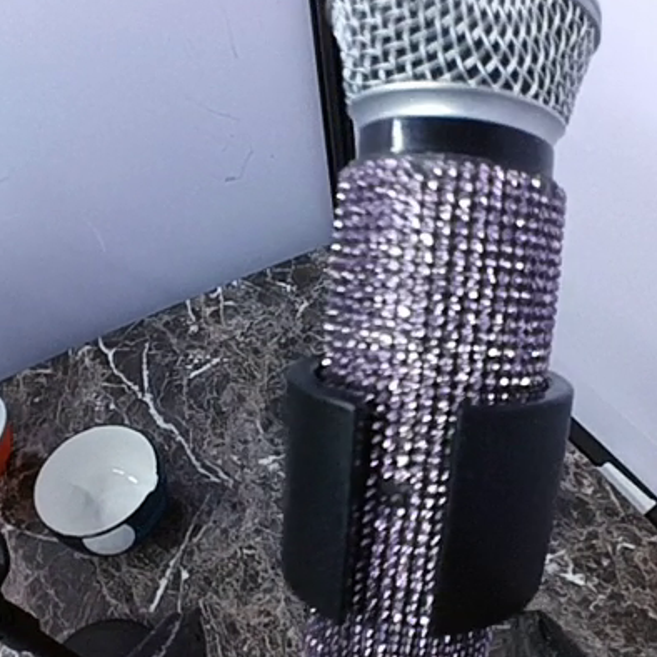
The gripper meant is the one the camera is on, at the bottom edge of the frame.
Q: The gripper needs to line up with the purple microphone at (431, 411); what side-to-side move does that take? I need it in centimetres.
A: 1.1 centimetres to the right to line up with the purple microphone at (431, 411).
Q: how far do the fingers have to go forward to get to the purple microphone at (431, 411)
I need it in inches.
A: Estimated 0.3 inches.
